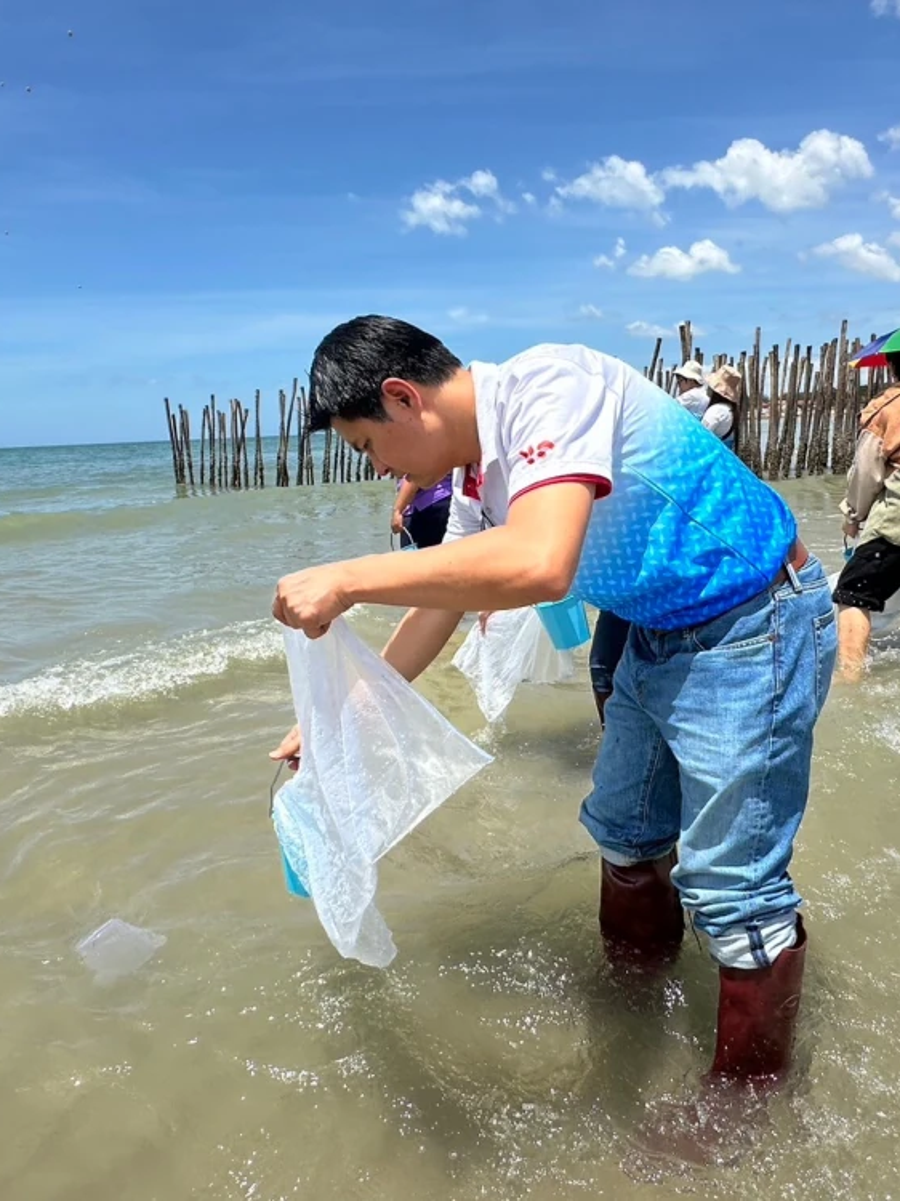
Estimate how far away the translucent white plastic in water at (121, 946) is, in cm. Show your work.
Edge pixels: (98, 982), (160, 934)
Real size ≈ 21.9 cm
Size in the image = √((160 − 98)² + (982 − 934)²) = 78 px
Focal length ≈ 920 px
Depth = focal length × real size / size in the image = 920 × 21.9 / 78 = 258.3 cm
